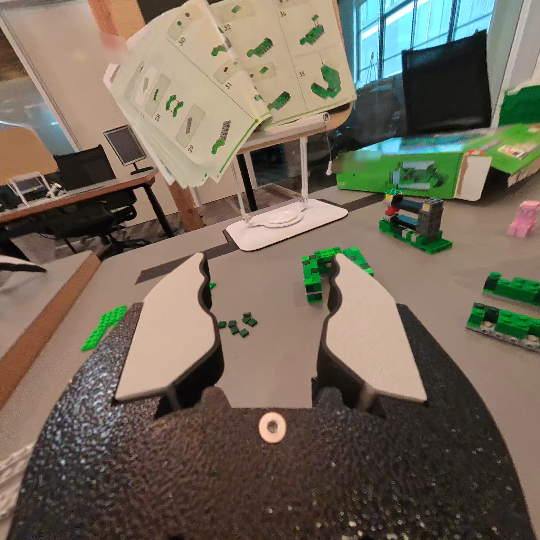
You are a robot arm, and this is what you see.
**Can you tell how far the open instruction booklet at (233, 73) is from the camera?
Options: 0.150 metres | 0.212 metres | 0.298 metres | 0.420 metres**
0.298 metres

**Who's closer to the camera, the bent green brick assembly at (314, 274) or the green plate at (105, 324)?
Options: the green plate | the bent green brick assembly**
the bent green brick assembly

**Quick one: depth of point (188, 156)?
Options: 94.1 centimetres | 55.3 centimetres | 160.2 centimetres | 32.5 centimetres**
32.5 centimetres

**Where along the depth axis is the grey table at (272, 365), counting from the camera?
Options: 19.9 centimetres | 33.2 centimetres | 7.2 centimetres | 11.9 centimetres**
19.9 centimetres

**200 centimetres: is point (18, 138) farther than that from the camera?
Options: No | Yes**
No

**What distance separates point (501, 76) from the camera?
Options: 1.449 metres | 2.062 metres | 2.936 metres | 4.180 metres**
2.936 metres

